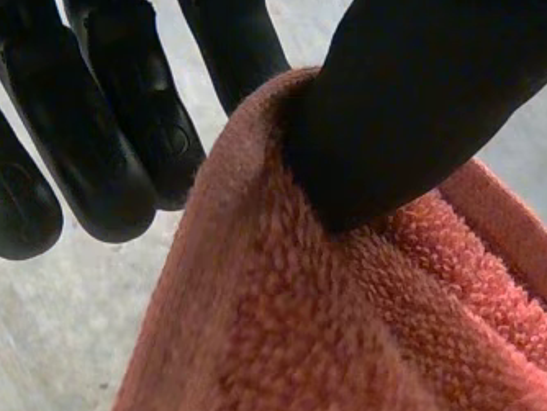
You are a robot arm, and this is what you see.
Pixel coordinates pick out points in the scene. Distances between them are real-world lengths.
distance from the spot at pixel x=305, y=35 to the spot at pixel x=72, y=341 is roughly 515 mm
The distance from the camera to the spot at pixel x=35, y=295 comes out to 704 mm.
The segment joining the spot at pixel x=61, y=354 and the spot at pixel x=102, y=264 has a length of 121 mm.
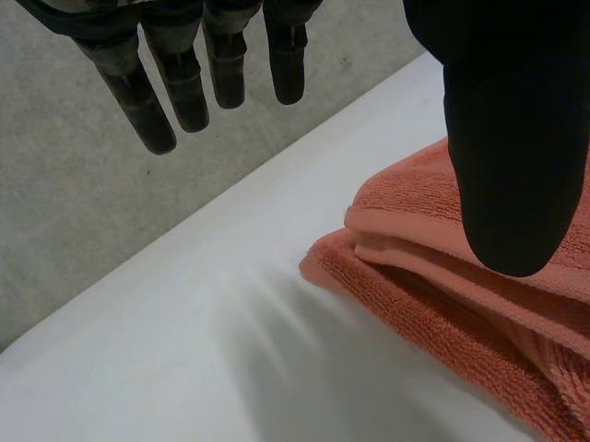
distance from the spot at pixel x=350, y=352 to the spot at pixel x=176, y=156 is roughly 504 mm
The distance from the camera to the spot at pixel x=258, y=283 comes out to 323 mm.
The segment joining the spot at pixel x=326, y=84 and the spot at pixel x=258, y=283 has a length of 499 mm.
